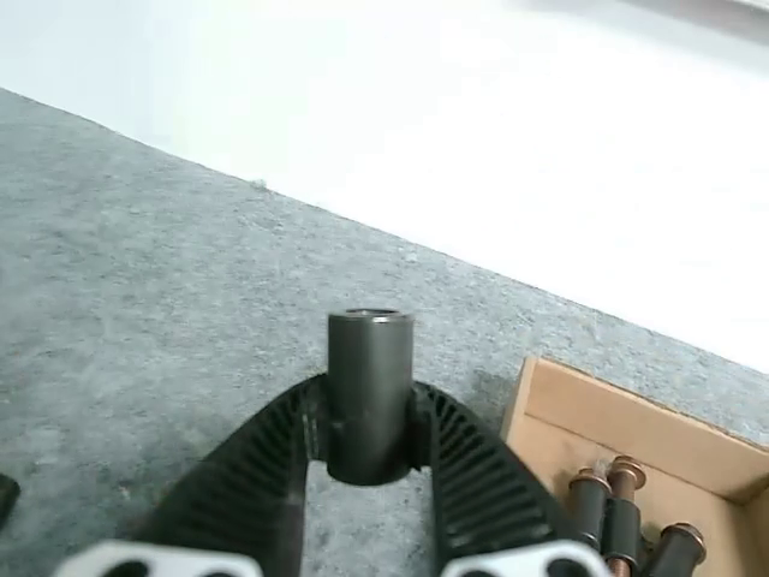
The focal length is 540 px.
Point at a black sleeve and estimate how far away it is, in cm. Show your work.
Location: (368, 388)
Opposite edges: (328, 397), (409, 397)
Span in pixels = 409 - 328 = 81 px
True span ≈ 1.8 cm
Depth = focal length * true span / span in pixels = 540 * 1.8 / 81 = 12.0 cm
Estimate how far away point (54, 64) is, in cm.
49.2
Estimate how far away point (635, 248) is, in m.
0.43
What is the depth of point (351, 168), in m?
0.46
